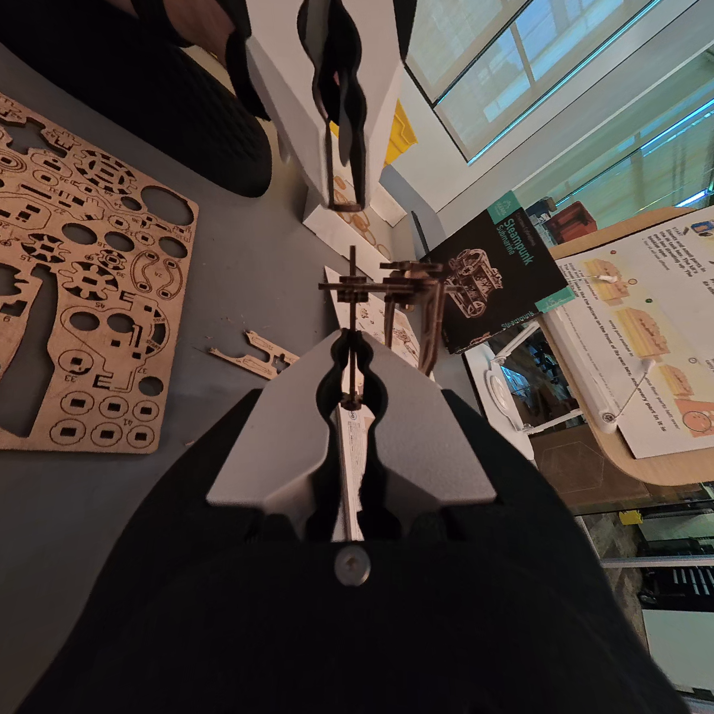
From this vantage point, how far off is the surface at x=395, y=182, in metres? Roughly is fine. It's about 0.65 metres away.
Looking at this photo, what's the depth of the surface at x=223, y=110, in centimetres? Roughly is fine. Its depth is about 27 centimetres.
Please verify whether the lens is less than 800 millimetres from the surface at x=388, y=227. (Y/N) Y
